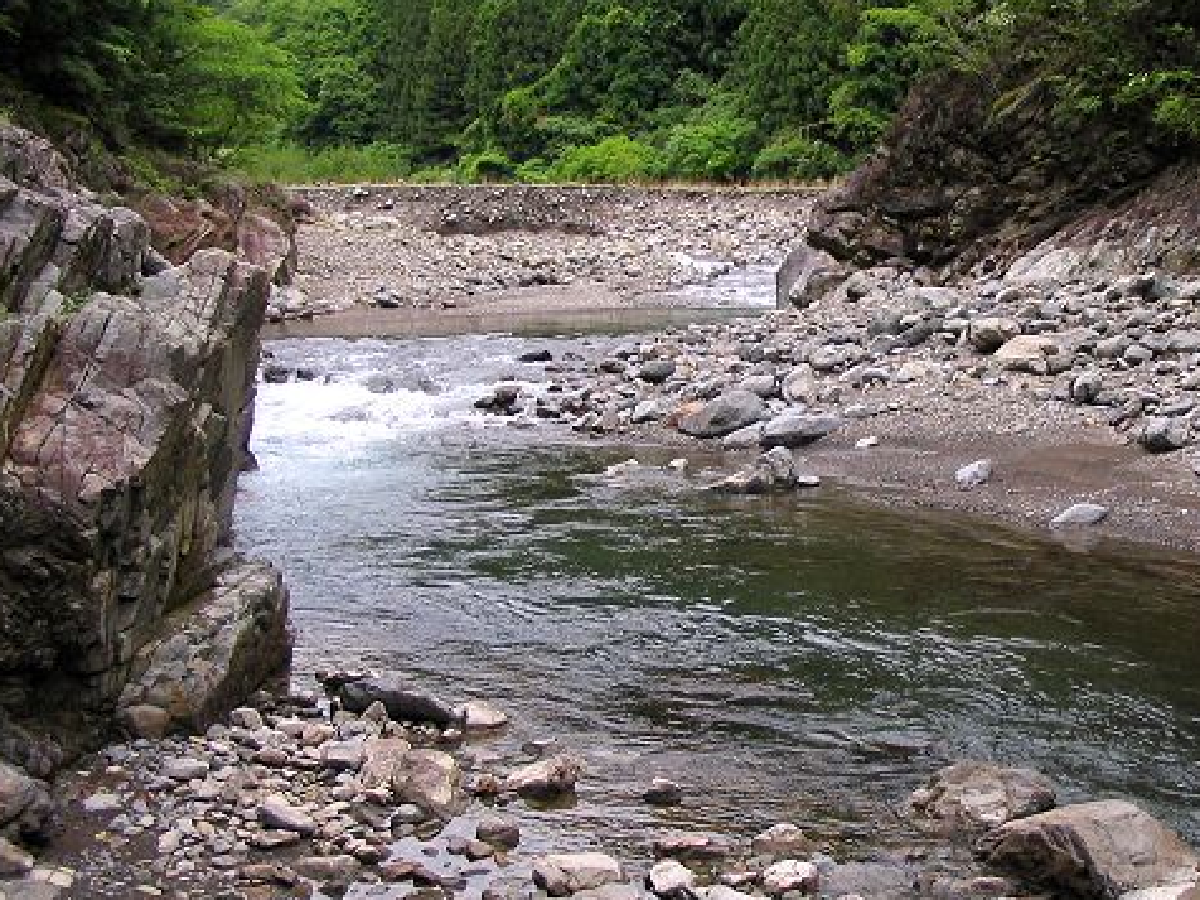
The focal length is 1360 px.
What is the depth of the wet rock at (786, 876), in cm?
616.0
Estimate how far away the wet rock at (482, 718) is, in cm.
821.9
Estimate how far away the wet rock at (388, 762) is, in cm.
728.9
